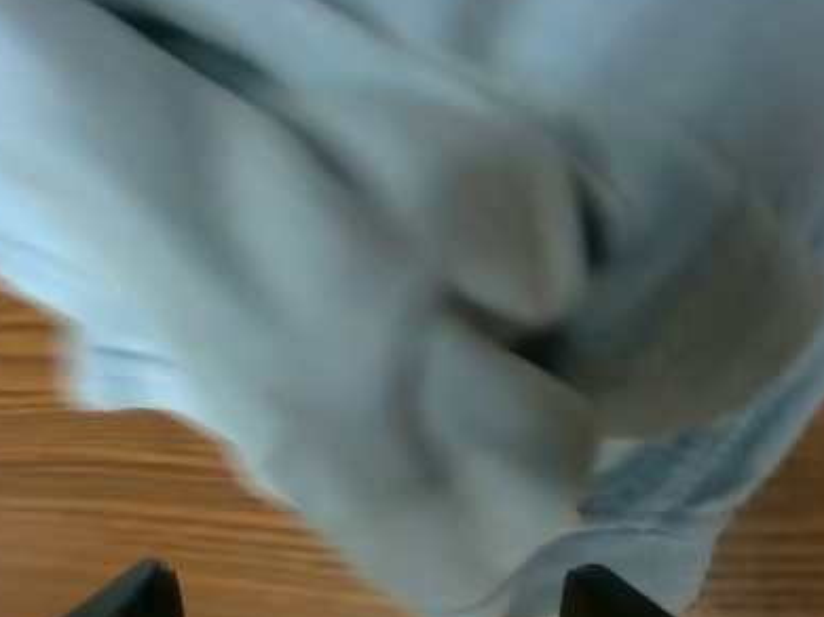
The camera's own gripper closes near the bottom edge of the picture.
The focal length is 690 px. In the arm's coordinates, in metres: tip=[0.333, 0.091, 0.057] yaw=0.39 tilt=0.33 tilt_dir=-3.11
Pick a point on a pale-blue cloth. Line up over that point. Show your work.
Pale-blue cloth: at (480, 227)
Going straight down, the gripper lands at: (441, 448)
Gap right in the image ~ 0.004 m
Gap up in the image ~ 0.044 m
Image right, in the arm's axes = (cos(yaw), sin(yaw)) = (cos(0.39), sin(0.39)) = (0.925, 0.380)
Image up, in the arm's axes = (-sin(yaw), cos(yaw)) = (-0.380, 0.925)
Move = gap right * image right + gap up * image up = 0.004 * (0.925, 0.380) + 0.044 * (-0.380, 0.925) = (-0.013, 0.042) m
Target = tip + move = (0.333, 0.091) + (-0.013, 0.042) = (0.320, 0.133) m
Length of the move = sqrt((-0.013)**2 + 0.042**2) = 0.044 m
Lined up already (within 0.02 m)? 0.044 >= 0.02, so no
